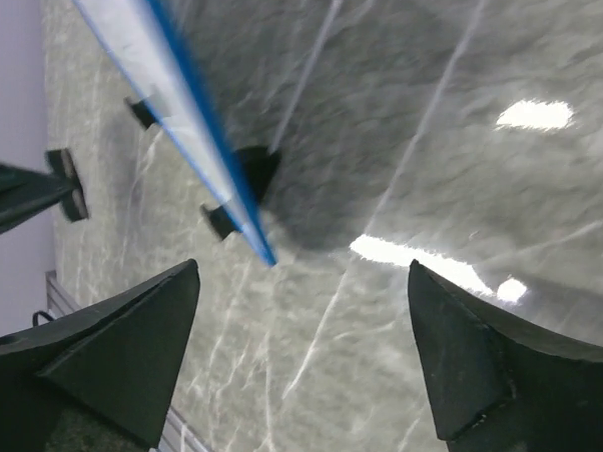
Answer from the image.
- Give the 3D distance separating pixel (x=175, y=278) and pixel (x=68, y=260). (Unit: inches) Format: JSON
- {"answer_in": 24.3}
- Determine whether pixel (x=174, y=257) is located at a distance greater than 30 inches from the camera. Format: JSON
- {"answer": false}
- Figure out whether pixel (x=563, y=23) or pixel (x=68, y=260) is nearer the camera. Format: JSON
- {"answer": "pixel (x=563, y=23)"}
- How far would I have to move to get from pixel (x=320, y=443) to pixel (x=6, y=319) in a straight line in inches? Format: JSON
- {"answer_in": 28.1}
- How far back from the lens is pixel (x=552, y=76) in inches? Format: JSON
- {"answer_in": 5.7}
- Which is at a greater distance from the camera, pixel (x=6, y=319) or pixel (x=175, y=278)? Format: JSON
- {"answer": "pixel (x=6, y=319)"}
